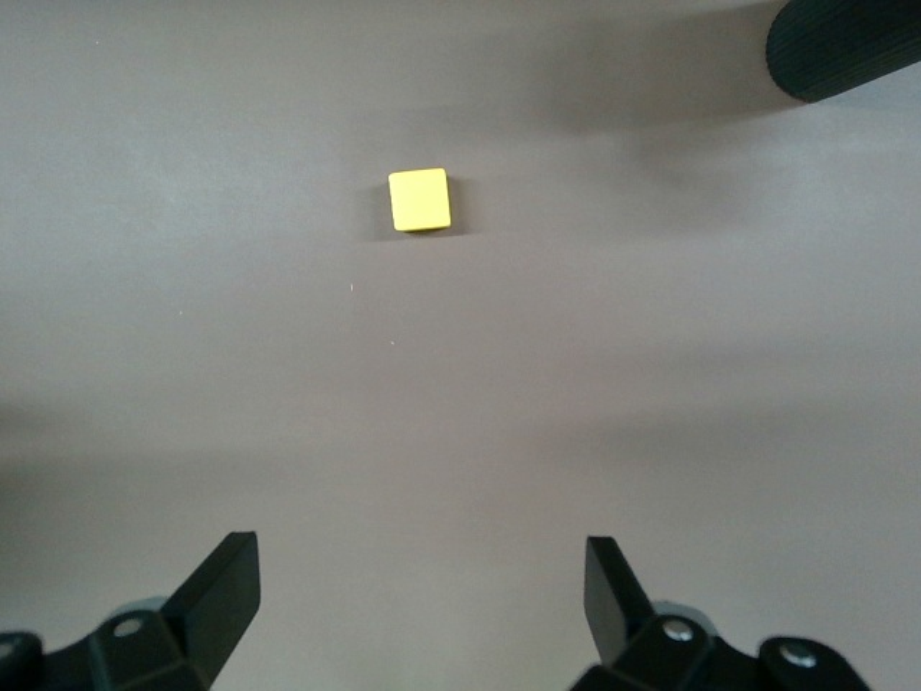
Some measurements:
object width the yellow block @ 420,205 (millimetres): 49
range to the yellow block @ 420,205 (millimetres): 489
depth at the black cylinder @ 829,46 (millimetres): 423
